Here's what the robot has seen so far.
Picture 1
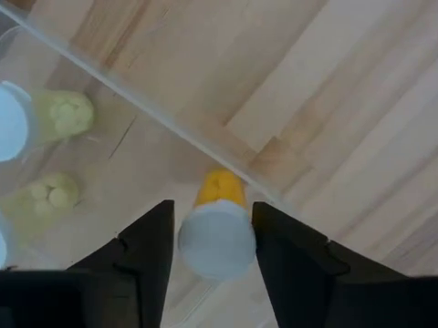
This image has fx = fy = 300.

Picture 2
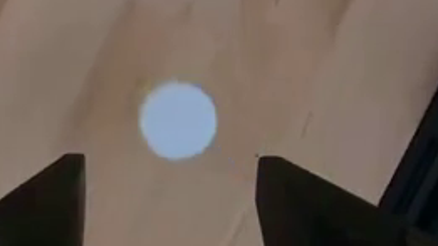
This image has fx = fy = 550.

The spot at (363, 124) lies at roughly 26.9 centimetres from the camera.
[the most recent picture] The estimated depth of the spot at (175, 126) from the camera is 18.4 centimetres.
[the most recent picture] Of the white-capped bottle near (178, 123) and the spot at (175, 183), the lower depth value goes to the white-capped bottle near (178, 123).
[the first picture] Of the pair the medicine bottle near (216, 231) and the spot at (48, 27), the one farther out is the spot at (48, 27).
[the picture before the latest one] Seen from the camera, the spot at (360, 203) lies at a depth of 15.8 centimetres.
